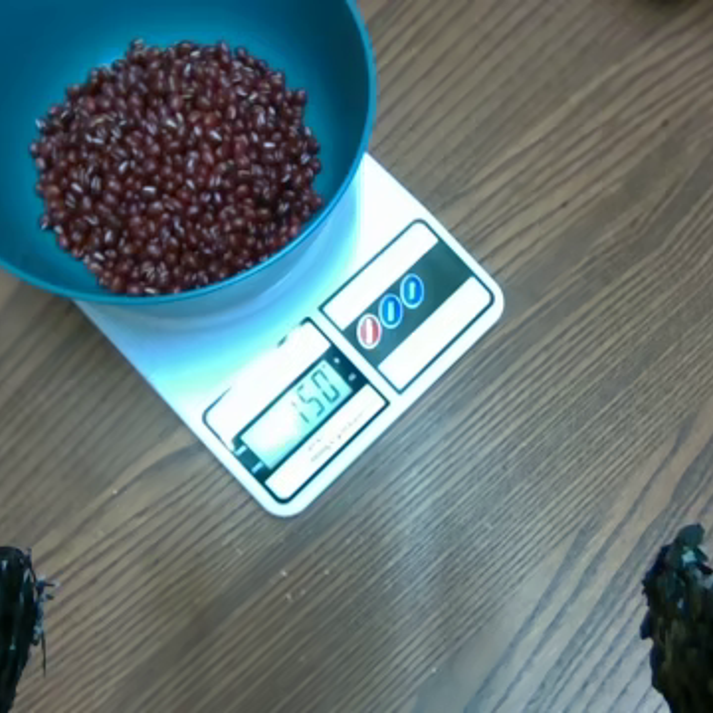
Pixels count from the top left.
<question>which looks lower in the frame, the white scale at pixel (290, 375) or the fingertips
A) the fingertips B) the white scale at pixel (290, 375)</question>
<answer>A</answer>
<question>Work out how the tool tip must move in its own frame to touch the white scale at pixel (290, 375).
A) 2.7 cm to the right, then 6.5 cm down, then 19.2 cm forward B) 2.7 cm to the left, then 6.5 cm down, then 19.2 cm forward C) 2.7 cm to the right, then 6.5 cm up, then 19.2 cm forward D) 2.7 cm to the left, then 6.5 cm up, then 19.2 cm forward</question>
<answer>B</answer>
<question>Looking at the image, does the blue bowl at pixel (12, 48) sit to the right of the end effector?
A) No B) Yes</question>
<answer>A</answer>
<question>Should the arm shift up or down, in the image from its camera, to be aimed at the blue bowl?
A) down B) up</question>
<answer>B</answer>
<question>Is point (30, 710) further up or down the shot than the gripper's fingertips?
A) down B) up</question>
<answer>A</answer>
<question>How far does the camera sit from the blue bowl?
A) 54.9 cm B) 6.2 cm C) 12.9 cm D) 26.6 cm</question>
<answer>D</answer>
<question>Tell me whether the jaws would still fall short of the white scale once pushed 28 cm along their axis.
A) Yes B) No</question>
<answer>B</answer>
